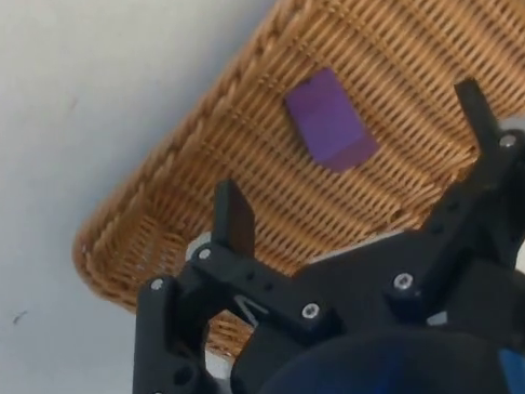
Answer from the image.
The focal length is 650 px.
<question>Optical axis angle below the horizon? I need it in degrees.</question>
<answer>57</answer>
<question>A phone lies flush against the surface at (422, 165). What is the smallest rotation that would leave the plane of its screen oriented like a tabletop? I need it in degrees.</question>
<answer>5</answer>
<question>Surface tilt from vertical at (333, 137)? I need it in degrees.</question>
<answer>50</answer>
